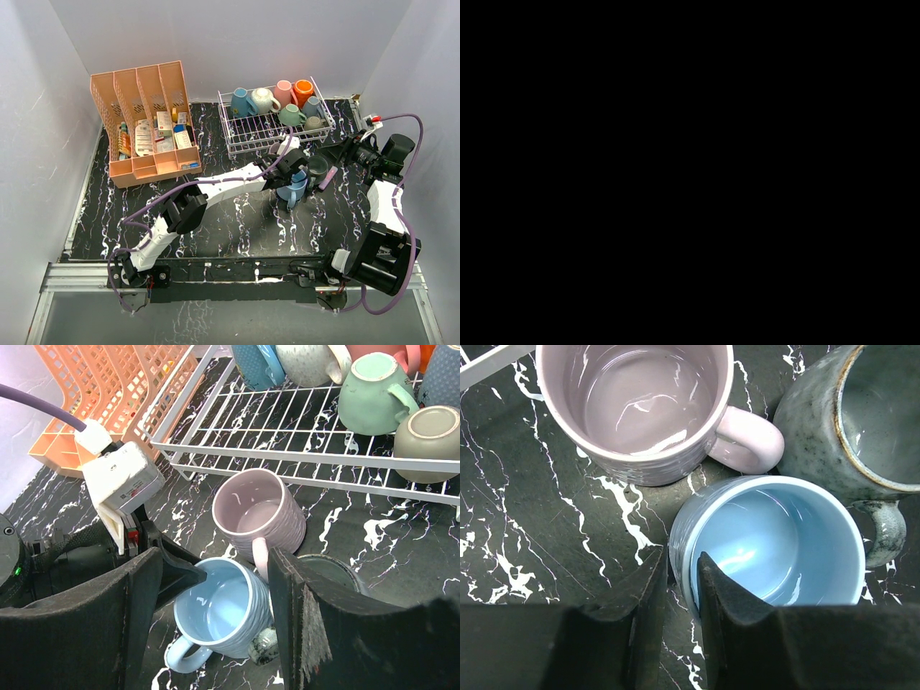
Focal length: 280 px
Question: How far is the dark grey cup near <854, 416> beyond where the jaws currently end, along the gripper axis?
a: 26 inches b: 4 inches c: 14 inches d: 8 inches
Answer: b

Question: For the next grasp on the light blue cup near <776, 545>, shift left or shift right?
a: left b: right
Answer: b

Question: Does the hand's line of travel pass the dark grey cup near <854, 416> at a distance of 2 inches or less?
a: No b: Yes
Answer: a

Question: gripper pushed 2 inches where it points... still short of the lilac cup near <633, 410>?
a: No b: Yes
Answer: b

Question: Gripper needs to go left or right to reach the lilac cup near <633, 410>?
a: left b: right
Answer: a

